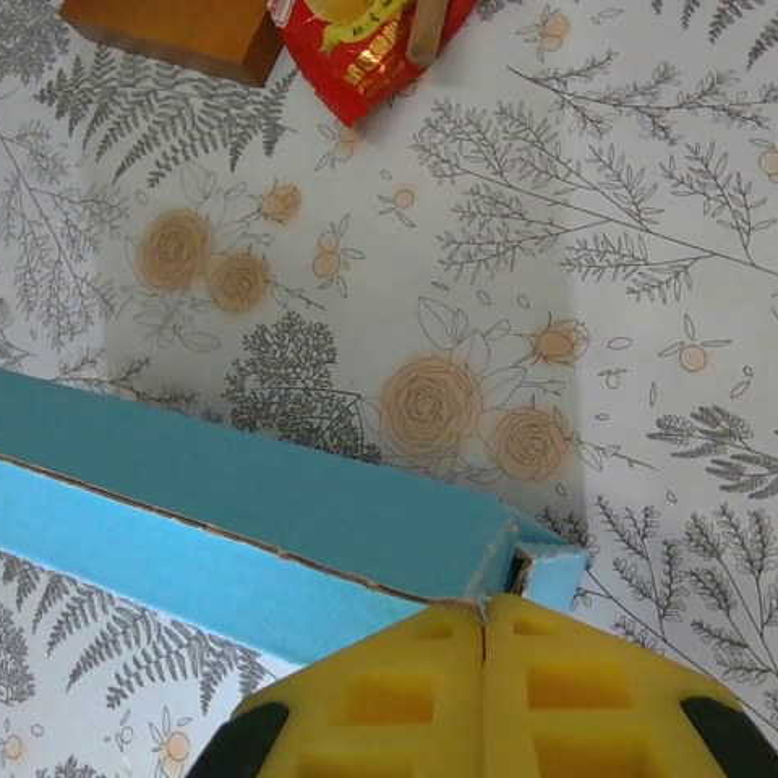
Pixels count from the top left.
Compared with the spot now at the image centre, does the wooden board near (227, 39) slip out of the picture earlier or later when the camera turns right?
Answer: earlier
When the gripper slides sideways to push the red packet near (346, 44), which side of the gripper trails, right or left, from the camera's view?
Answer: right
